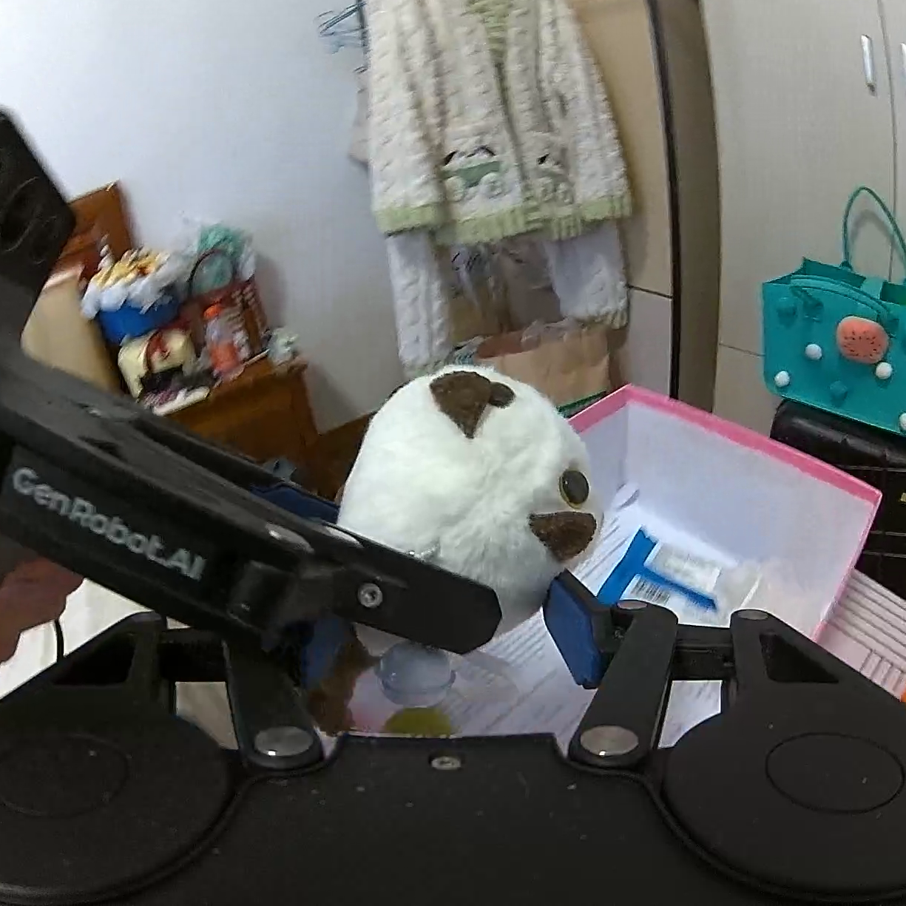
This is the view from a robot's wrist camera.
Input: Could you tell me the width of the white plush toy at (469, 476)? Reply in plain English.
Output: The estimated width of the white plush toy at (469, 476) is 6.1 cm.
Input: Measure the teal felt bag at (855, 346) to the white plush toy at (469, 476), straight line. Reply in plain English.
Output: The estimated distance from the white plush toy at (469, 476) to the teal felt bag at (855, 346) is 77.2 cm.
